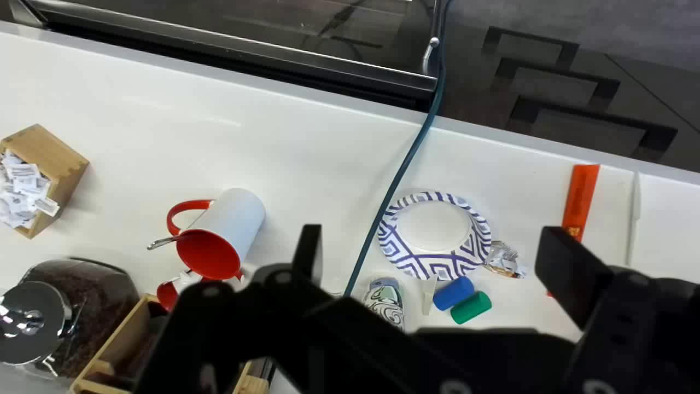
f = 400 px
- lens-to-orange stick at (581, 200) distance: 49.9 cm
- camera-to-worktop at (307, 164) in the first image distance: 56.0 cm
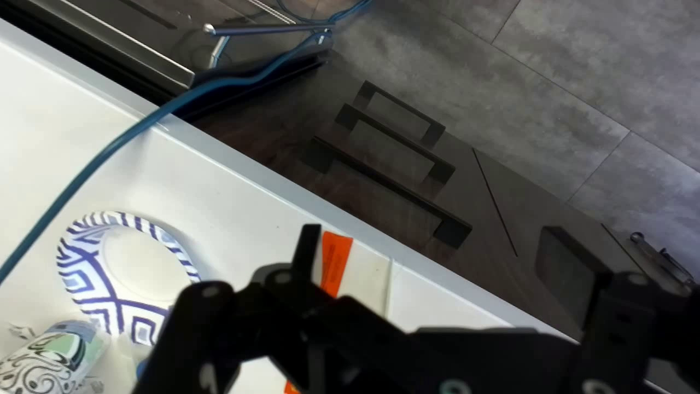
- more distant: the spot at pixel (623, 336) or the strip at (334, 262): the strip at (334, 262)
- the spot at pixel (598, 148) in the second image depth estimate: 115.8 cm
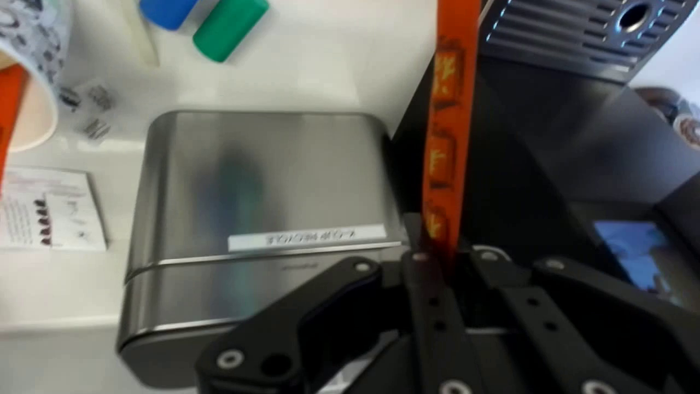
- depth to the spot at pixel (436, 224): 14.1 cm
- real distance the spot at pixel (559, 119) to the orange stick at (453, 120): 23.7 cm
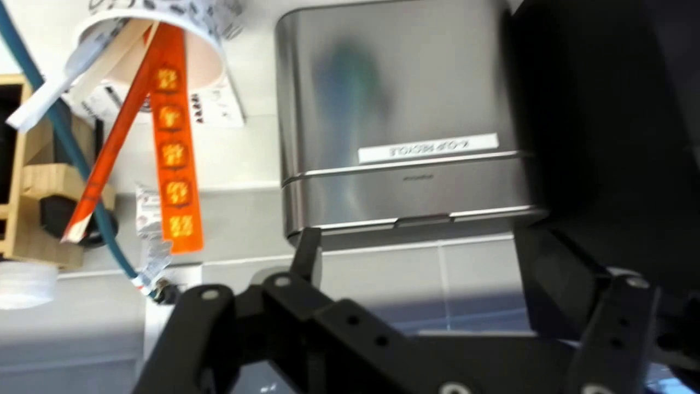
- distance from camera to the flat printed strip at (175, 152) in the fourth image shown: 27.7 cm
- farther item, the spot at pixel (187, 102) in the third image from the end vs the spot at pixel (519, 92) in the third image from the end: the spot at pixel (519, 92) in the third image from the end
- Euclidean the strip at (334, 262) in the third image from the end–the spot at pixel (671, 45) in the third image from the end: 113.4 cm
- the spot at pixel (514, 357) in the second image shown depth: 8.8 cm
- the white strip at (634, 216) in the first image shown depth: 49.6 cm
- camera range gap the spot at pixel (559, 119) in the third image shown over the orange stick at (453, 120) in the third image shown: 19.2 cm
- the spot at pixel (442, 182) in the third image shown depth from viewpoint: 13.6 cm
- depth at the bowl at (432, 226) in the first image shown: 56.6 cm
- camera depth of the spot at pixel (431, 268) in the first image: 59.1 cm
